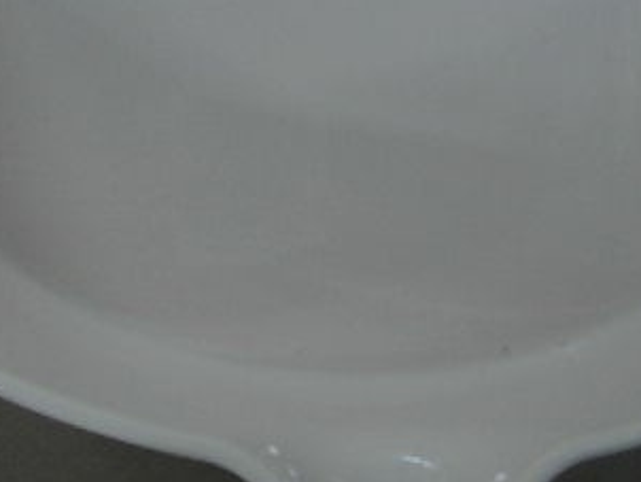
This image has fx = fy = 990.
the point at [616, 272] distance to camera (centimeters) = 21.7
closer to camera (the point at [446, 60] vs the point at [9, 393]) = point at [9, 393]
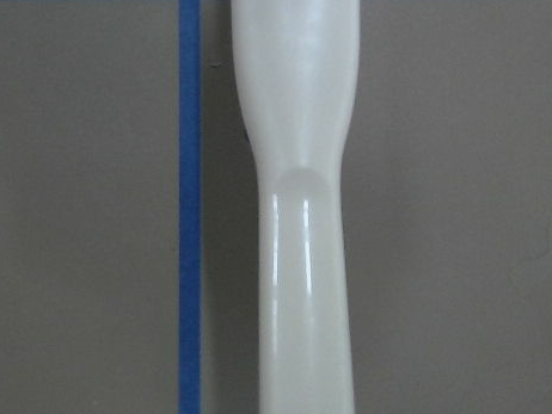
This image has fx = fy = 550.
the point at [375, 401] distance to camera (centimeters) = 26.9
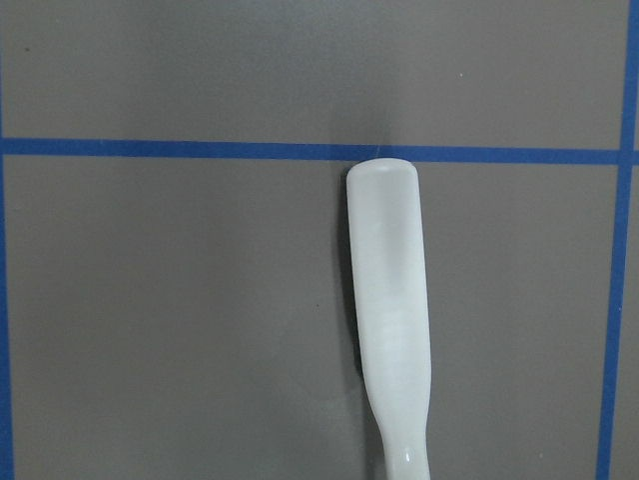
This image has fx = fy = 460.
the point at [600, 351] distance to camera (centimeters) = 31.9
